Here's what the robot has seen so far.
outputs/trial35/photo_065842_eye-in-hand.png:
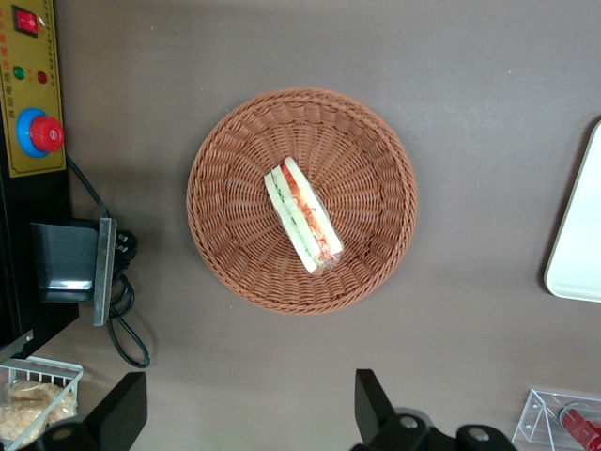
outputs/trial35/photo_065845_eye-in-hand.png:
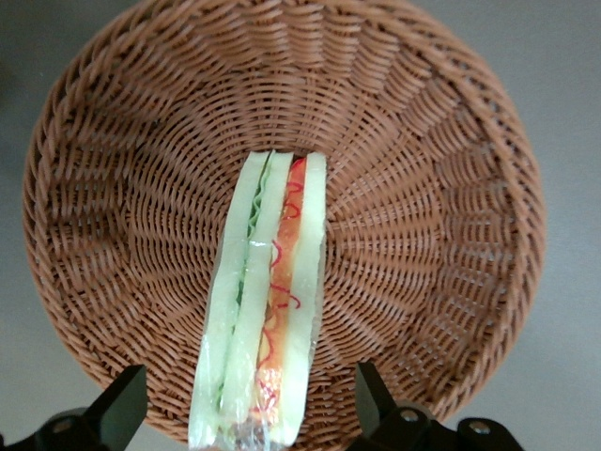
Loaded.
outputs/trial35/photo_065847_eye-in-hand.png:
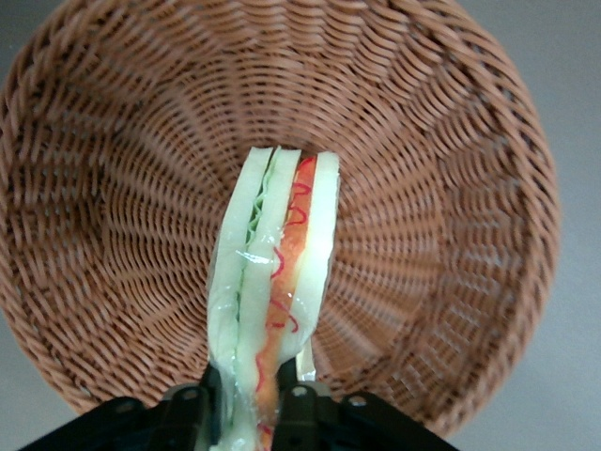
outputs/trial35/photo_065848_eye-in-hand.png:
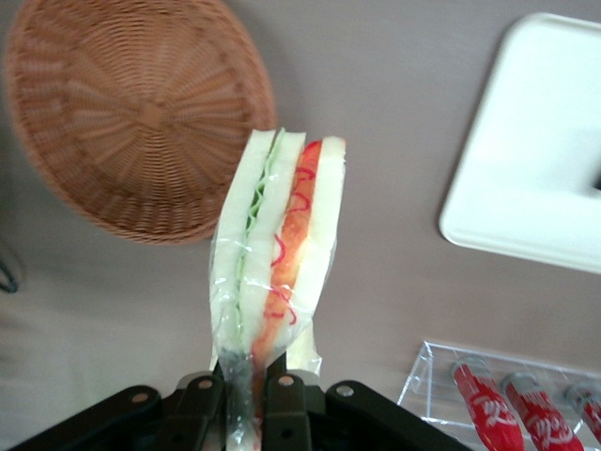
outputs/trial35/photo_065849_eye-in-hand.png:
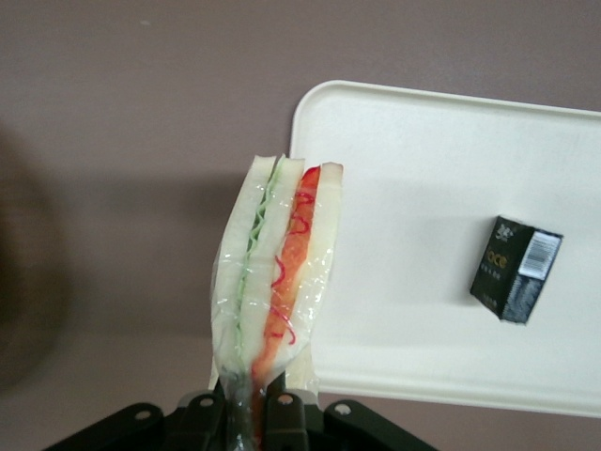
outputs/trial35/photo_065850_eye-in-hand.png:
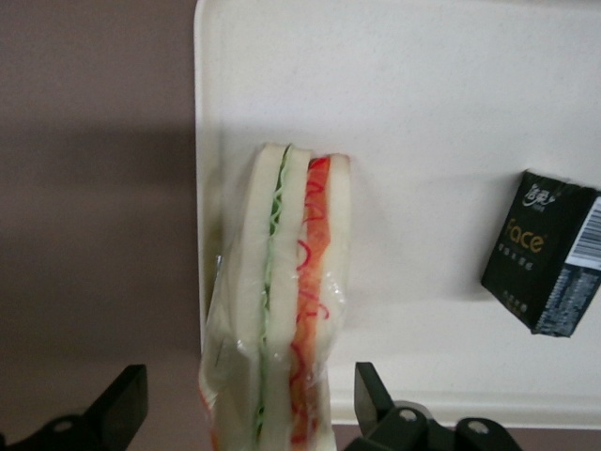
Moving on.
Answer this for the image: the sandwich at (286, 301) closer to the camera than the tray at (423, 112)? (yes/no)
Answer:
Yes
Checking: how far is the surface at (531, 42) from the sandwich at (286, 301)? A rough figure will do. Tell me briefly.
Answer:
Just about 18 cm.
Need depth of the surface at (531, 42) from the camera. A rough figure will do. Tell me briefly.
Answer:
Approximately 19 cm.
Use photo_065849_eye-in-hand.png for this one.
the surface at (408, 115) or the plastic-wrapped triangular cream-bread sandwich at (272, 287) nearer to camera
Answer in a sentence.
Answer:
It looks like the plastic-wrapped triangular cream-bread sandwich at (272, 287) is nearer.
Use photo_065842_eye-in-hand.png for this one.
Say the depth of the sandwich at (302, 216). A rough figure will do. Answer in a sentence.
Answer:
The depth is 43 cm.
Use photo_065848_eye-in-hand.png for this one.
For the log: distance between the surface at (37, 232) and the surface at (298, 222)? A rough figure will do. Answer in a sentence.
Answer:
I'd say 54 cm.
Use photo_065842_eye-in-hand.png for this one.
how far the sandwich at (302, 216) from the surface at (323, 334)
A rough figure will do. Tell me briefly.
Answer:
Close to 24 cm.
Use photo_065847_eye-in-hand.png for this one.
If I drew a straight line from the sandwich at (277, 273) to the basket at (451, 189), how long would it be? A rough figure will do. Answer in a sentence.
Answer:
It comes to 12 cm.
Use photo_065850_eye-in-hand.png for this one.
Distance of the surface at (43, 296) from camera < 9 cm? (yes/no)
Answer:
No
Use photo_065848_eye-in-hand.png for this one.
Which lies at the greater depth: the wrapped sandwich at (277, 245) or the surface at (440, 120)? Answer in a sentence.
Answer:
That's the surface at (440, 120).
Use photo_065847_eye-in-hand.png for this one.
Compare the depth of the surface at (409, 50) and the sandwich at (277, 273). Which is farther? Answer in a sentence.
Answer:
That would be the surface at (409, 50).
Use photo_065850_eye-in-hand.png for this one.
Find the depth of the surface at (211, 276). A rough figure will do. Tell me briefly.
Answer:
22 cm, roughly.
